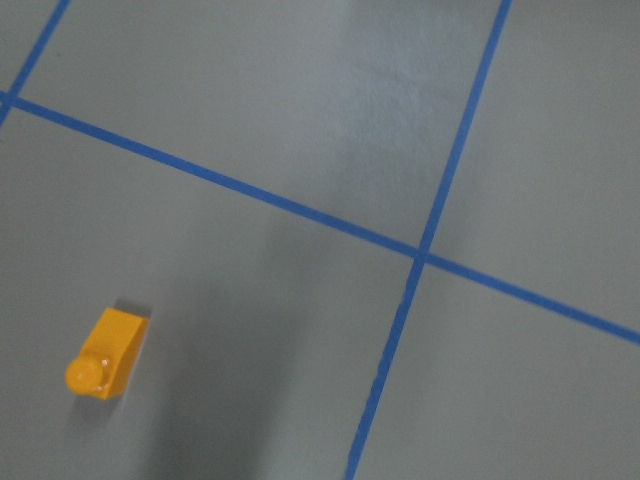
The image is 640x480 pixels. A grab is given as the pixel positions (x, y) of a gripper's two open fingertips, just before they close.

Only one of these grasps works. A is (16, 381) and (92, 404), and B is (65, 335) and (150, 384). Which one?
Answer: B

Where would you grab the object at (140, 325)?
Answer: [[78, 342], [143, 360]]

